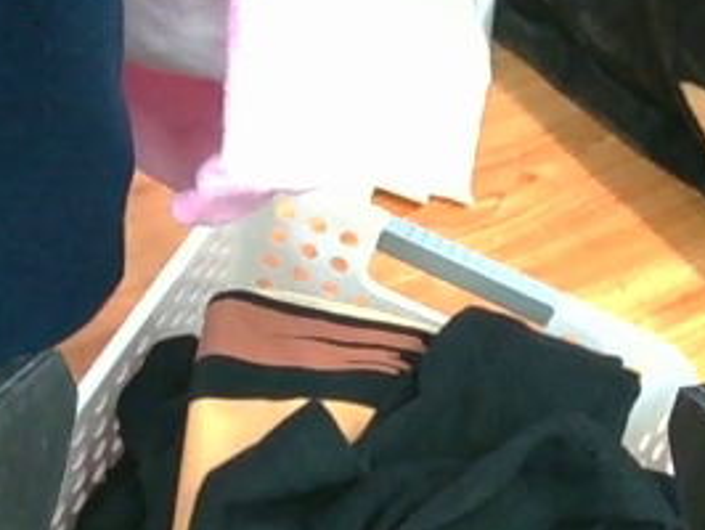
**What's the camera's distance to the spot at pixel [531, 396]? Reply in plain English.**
0.359 m from the camera.

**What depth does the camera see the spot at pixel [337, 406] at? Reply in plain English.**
Close to 0.342 m.

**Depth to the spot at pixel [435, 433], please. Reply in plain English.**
I'd say 0.338 m.

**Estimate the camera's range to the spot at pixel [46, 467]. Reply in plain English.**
Maybe 0.140 m.

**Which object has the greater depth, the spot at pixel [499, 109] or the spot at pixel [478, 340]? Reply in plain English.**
The spot at pixel [499, 109] lies farther out.

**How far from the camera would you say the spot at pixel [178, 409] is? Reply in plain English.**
Roughly 0.354 m from the viewpoint.

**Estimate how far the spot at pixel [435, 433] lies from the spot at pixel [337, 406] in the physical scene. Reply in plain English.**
It's about 0.033 m.

